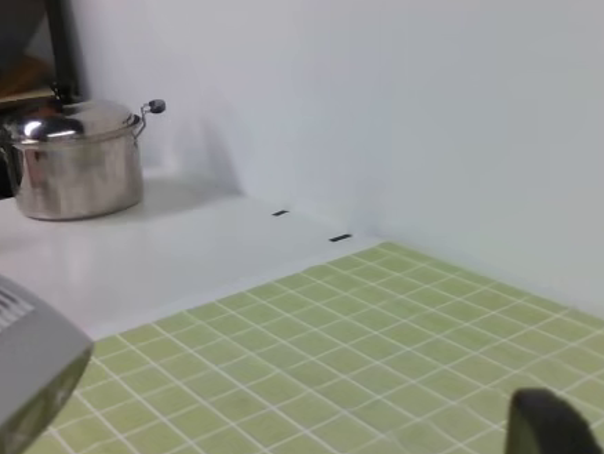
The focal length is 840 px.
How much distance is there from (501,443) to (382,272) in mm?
361

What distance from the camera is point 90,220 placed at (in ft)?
4.120

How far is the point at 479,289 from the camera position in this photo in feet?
2.986

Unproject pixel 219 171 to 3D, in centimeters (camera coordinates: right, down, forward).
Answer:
(-13.6, -9.1, 139.7)

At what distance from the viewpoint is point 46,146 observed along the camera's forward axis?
1.243 meters

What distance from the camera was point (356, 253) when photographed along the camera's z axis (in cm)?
103.2

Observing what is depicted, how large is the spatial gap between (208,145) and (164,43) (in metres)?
0.200

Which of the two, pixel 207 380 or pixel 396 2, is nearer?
pixel 207 380

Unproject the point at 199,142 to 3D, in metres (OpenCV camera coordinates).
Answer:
(-0.175, -0.143, 1.435)

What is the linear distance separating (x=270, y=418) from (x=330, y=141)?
53.3 cm

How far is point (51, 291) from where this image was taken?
99.4 centimetres

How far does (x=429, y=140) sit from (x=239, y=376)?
0.382 m

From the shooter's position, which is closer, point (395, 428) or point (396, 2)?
point (395, 428)

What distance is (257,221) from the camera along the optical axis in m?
1.215

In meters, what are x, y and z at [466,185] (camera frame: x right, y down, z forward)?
(0.183, -0.046, 0.942)

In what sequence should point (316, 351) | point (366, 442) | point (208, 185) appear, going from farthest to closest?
point (208, 185) > point (316, 351) > point (366, 442)

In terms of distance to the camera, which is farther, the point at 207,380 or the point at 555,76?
the point at 555,76

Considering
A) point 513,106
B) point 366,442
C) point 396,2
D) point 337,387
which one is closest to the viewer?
point 366,442

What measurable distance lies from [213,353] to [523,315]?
311 mm

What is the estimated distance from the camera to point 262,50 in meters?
1.213

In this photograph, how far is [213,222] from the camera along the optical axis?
3.993 feet

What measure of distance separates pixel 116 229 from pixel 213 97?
291mm

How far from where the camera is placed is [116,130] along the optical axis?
1288mm
